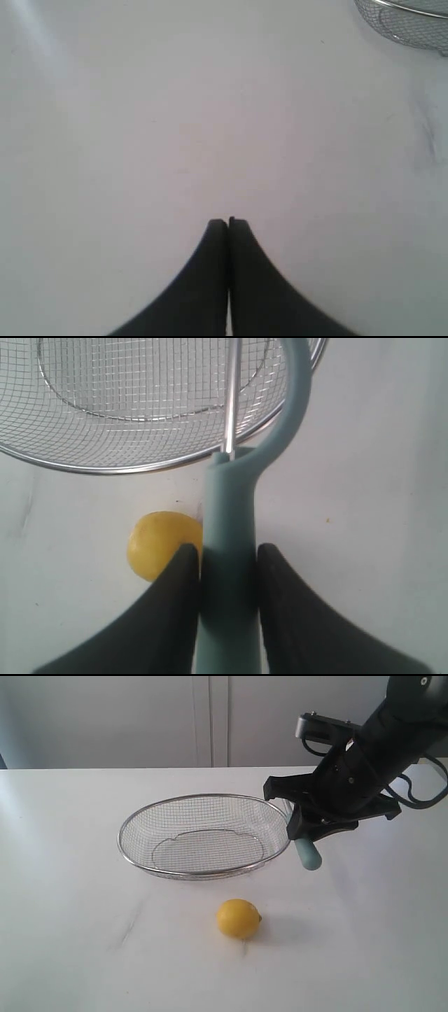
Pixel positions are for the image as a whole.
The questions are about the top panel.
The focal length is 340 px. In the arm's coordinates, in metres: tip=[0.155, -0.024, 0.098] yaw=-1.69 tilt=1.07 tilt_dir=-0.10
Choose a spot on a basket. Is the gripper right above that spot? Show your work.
Basket: at (413, 27)
Spot straight below the gripper: (231, 328)
Gap right in the picture ≈ 0.167 m
Gap up in the picture ≈ 0.235 m
Picture right, in the arm's axes = (cos(yaw), sin(yaw)) = (cos(-1.69), sin(-1.69)) = (-0.119, -0.993)
Picture up, in the arm's axes = (-sin(yaw), cos(yaw)) = (0.993, -0.119)
Move = gap right * picture right + gap up * picture up = 0.167 * (-0.119, -0.993) + 0.235 * (0.993, -0.119) = (0.213, -0.194) m
Goal = tip + move = (0.155, -0.024) + (0.213, -0.194) = (0.368, -0.218) m
Distance to move = sqrt(0.213^2 + (-0.194)^2) = 0.288 m
Lined up (within 0.02 m)? 0.288 >= 0.02, so no
